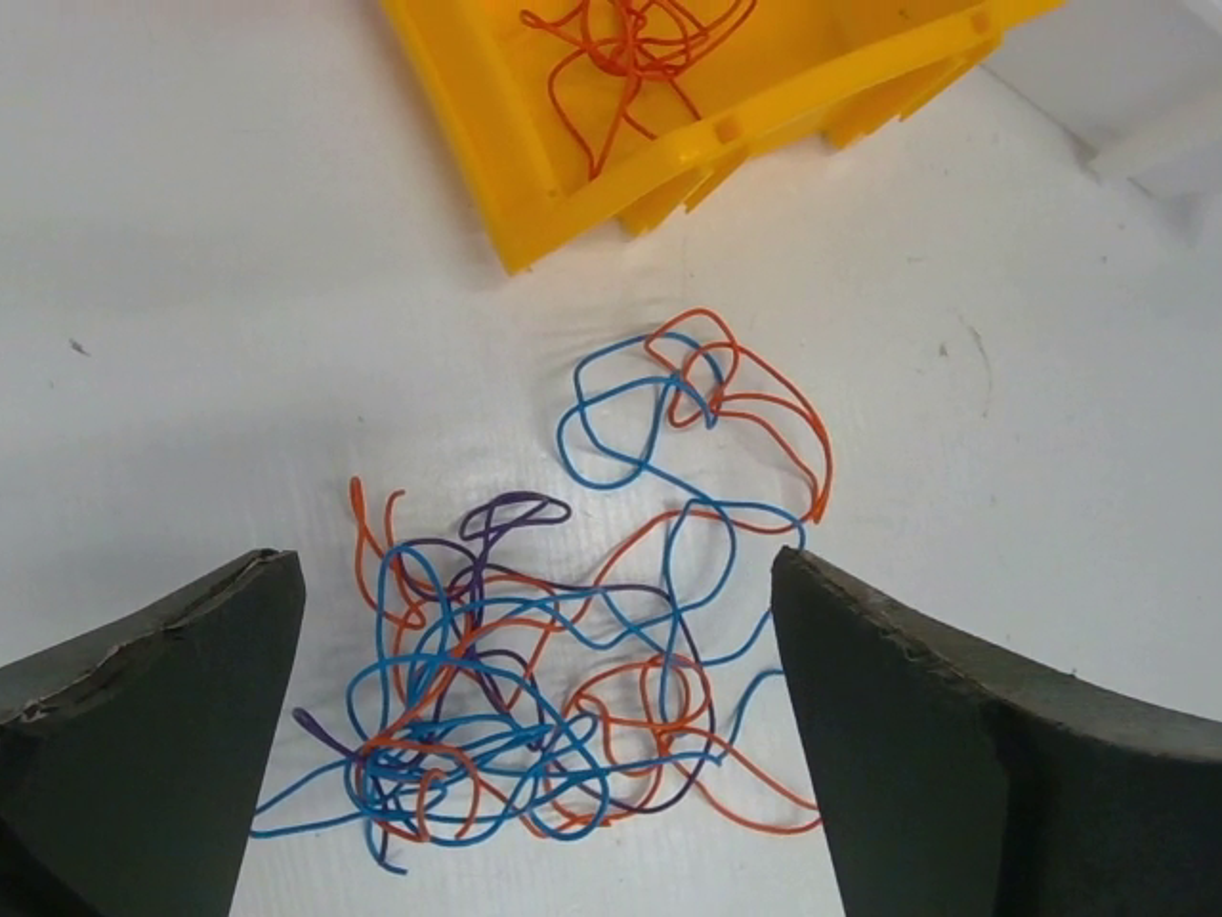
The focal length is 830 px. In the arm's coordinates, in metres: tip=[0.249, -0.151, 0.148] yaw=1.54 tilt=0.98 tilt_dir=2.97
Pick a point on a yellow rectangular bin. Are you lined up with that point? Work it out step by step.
Yellow rectangular bin: pixel (825, 67)
Where the gripper would land, going straight down: (460, 556)
Offset right in the image ≈ 0.088 m
Offset up in the image ≈ 0.132 m
Image right, in the arm's axes = (cos(yaw), sin(yaw)) = (cos(1.54), sin(1.54)) = (0.031, 1.000)
Image up, in the arm's axes = (-sin(yaw), cos(yaw)) = (-1.000, 0.031)
Move = offset right × image right + offset up × image up = 0.088 × (0.031, 1.000) + 0.132 × (-1.000, 0.031) = (-0.129, 0.092) m
New position = tip + move = (0.249, -0.151) + (-0.129, 0.092) = (0.120, -0.059) m
Length of the move = √((-0.129)² + 0.092²) = 0.158 m
Lined up (within 0.02 m)? 0.158 ≥ 0.02, so no
